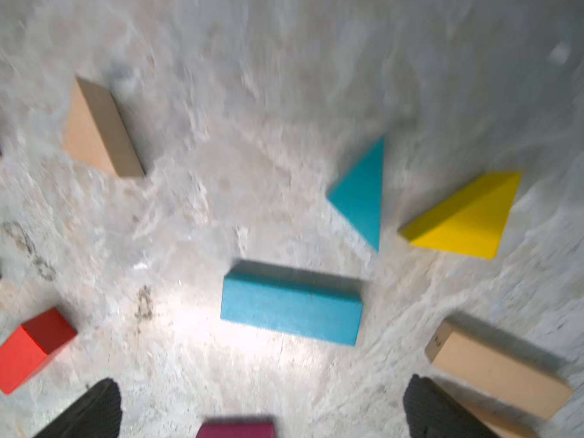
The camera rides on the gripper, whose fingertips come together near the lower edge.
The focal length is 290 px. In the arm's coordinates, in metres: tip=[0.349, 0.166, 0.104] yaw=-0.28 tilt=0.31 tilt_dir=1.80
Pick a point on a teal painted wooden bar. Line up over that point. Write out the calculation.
Teal painted wooden bar: pixel (277, 305)
Spot straight below the gripper: (285, 303)
Error right in the image ≈ -0.005 m
Error up in the image ≈ -0.001 m
Image right, in the arm's axes = (cos(yaw), sin(yaw)) = (cos(-0.28), sin(-0.28)) = (0.961, -0.276)
Image up, in the arm's axes = (-sin(yaw), cos(yaw)) = (0.276, 0.961)
Move = error right × image right + error up × image up = -0.005 × (0.961, -0.276) + (-0.001) × (0.276, 0.961) = (-0.005, 0.000) m
Target = tip + move = (0.349, 0.166) + (-0.005, 0.000) = (0.344, 0.166) m
Length of the move = √((-0.005)² + 0.000²) = 0.005 m
Lined up already (within 0.02 m)? 0.005 < 0.02, so yes
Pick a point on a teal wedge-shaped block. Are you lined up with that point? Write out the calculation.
Teal wedge-shaped block: pixel (355, 196)
Spot straight below the gripper: (285, 303)
Error right in the image ≈ 0.037 m
Error up in the image ≈ 0.064 m
Image right, in the arm's axes = (cos(yaw), sin(yaw)) = (cos(-0.28), sin(-0.28)) = (0.961, -0.276)
Image up, in the arm's axes = (-sin(yaw), cos(yaw)) = (0.276, 0.961)
Move = error right × image right + error up × image up = 0.037 × (0.961, -0.276) + 0.064 × (0.276, 0.961) = (0.053, 0.051) m
Target = tip + move = (0.349, 0.166) + (0.053, 0.051) = (0.402, 0.217) m
Length of the move = √(0.053² + 0.051²) = 0.074 m
Lined up (within 0.02 m)? 0.074 ≥ 0.02, so no
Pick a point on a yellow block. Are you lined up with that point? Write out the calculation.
Yellow block: pixel (462, 227)
Spot straight below the gripper: (285, 303)
Error right in the image ≈ 0.091 m
Error up in the image ≈ 0.049 m
Image right, in the arm's axes = (cos(yaw), sin(yaw)) = (cos(-0.28), sin(-0.28)) = (0.961, -0.276)
Image up, in the arm's axes = (-sin(yaw), cos(yaw)) = (0.276, 0.961)
Move = error right × image right + error up × image up = 0.091 × (0.961, -0.276) + 0.049 × (0.276, 0.961) = (0.101, 0.022) m
Target = tip + move = (0.349, 0.166) + (0.101, 0.022) = (0.450, 0.188) m
Length of the move = √(0.101² + 0.022²) = 0.103 m
Lined up (within 0.02 m)? 0.103 ≥ 0.02, so no
